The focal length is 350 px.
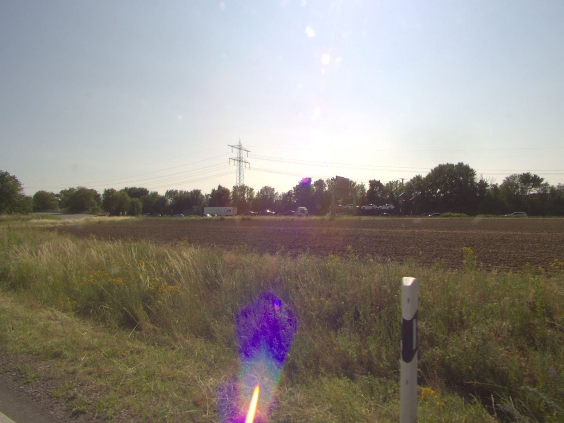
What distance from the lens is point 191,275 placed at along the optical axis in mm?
6153

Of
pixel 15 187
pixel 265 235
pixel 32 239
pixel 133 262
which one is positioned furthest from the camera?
pixel 15 187

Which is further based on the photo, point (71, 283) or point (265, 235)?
point (265, 235)

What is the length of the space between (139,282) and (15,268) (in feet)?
15.9

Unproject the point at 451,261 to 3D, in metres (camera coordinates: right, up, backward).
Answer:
(4.57, -1.30, -9.25)

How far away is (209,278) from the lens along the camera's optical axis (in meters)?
7.25

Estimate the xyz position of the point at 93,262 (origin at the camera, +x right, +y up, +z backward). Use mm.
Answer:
(-4695, -1227, -8693)

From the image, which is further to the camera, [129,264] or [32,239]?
[32,239]

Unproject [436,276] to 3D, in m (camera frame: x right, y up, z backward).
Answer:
(2.57, -1.03, -5.67)

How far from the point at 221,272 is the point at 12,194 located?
9153cm

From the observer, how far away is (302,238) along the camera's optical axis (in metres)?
16.9

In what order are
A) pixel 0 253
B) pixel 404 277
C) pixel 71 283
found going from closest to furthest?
pixel 404 277 → pixel 71 283 → pixel 0 253

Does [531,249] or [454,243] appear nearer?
[531,249]

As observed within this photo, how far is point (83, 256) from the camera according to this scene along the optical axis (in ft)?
30.9

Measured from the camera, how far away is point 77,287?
7257 millimetres

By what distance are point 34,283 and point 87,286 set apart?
1342 millimetres

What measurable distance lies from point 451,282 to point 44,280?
7834mm

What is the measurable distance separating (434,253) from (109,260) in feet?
30.5

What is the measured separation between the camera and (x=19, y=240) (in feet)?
44.1

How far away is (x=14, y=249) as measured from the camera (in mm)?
11548

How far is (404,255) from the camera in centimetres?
1033

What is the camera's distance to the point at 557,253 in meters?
10.1

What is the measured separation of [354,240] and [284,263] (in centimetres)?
833
